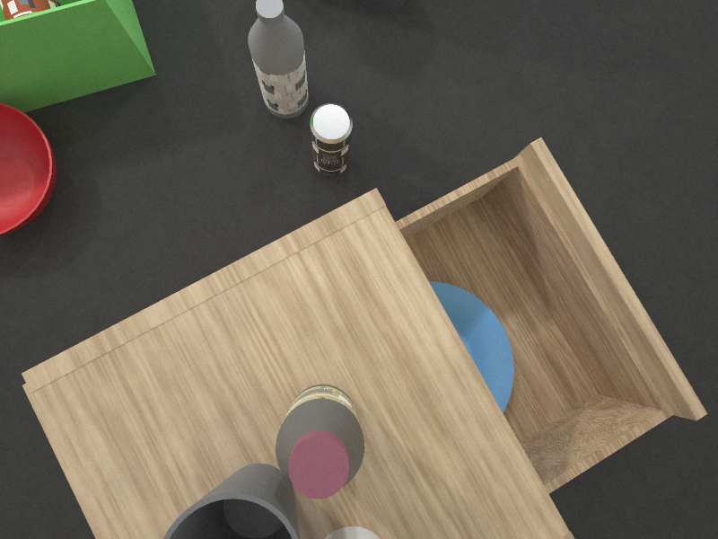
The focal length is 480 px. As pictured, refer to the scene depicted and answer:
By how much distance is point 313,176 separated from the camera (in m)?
0.721

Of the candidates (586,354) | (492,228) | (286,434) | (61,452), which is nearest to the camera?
(286,434)

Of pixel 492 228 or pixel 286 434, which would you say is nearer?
pixel 286 434

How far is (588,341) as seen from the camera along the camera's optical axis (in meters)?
0.493

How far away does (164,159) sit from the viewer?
710mm

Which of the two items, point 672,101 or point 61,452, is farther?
point 672,101

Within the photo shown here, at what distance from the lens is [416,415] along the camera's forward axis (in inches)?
14.67

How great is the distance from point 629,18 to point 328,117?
56.4cm

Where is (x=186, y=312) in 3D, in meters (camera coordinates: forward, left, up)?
(0.371, 0.133, -0.033)

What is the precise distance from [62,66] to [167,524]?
0.597 metres

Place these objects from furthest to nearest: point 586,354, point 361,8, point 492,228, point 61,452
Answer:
point 361,8 > point 492,228 > point 586,354 > point 61,452

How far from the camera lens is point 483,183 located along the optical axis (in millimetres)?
445

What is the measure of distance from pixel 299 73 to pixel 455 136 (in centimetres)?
26.0

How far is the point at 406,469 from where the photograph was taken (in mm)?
367

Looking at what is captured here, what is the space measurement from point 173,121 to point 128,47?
0.363 feet

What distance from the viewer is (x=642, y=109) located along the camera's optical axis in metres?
0.768

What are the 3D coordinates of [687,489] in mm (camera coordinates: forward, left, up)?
(698, -478, -319)

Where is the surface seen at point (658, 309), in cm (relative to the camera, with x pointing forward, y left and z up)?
(72.9, -45.4, -6.1)

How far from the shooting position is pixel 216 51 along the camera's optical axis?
736mm

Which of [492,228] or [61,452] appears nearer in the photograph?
[61,452]

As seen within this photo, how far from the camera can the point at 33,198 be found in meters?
0.685

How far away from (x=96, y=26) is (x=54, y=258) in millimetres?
317

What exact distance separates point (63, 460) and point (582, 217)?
457 mm
